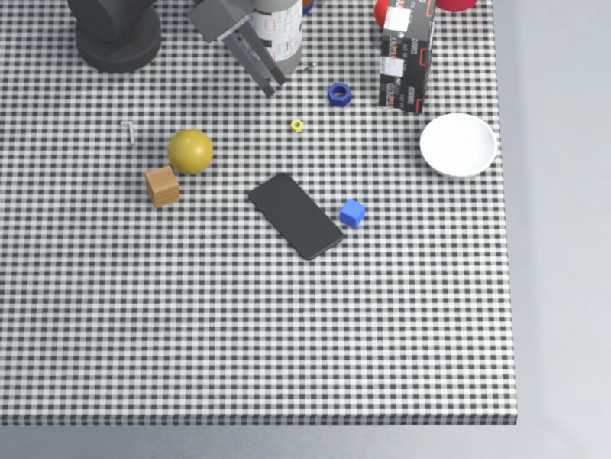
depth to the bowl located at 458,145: 391 cm
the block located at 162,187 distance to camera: 382 cm
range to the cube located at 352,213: 381 cm
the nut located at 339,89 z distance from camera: 396 cm
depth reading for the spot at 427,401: 366 cm
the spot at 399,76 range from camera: 388 cm
